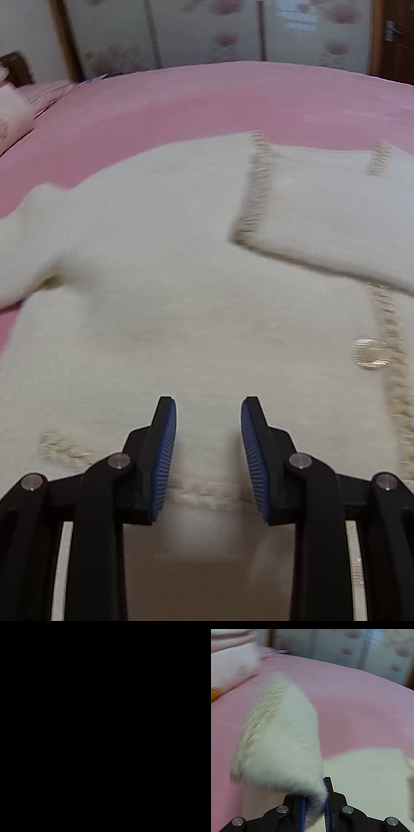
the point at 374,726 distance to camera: 47.1 cm
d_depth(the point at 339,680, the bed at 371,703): 19.0 cm
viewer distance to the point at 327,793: 8.8 cm
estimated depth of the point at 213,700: 47.2 cm
